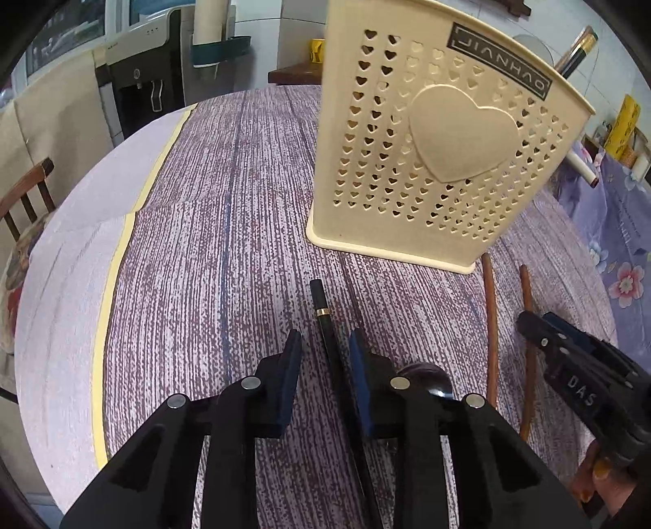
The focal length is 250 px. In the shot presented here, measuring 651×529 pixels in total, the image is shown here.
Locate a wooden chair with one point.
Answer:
[26, 184]

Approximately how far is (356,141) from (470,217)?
0.276ft

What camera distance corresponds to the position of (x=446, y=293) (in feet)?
0.521

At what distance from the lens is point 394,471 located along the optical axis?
0.093 m

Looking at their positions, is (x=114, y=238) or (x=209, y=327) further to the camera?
(x=114, y=238)

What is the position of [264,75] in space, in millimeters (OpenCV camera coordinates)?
(-195, -626, 587)

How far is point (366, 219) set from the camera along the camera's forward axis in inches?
5.78

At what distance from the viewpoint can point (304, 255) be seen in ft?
0.530

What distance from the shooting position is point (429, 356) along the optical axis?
13.1cm

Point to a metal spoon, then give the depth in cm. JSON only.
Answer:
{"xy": [431, 379], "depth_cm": 10.2}

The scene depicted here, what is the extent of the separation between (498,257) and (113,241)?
0.333 m

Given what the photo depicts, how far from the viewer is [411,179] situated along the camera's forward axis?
0.383 feet

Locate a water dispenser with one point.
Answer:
[138,81]

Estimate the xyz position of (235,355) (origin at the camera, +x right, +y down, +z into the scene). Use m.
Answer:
(-0.048, 0.043, 0.120)

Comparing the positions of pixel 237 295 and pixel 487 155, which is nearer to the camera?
pixel 487 155

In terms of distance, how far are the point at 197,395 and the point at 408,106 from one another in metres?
0.167

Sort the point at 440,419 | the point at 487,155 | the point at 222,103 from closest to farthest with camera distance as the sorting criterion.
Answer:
the point at 440,419
the point at 487,155
the point at 222,103

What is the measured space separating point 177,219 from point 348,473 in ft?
0.661

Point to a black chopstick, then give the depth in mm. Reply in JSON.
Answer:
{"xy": [320, 301], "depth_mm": 141}

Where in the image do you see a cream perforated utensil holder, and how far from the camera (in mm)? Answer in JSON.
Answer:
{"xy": [440, 143], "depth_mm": 95}

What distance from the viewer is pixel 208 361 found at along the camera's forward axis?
116mm

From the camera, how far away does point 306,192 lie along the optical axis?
0.650ft
